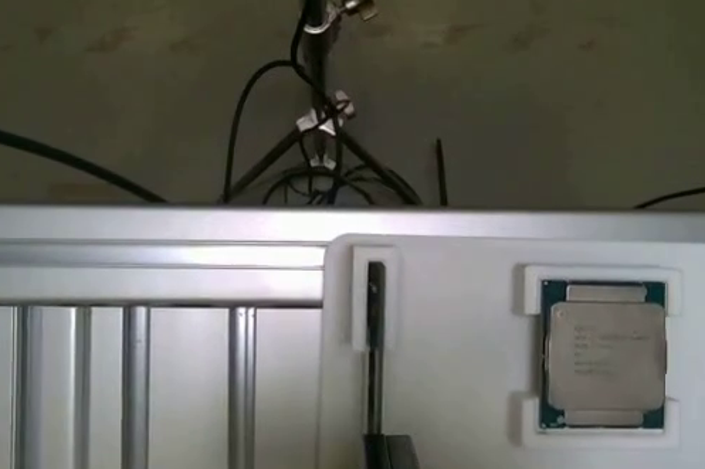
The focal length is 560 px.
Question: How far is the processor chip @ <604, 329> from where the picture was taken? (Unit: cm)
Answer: Approximately 19.5 centimetres

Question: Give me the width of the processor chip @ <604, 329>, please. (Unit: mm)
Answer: Approximately 44 millimetres

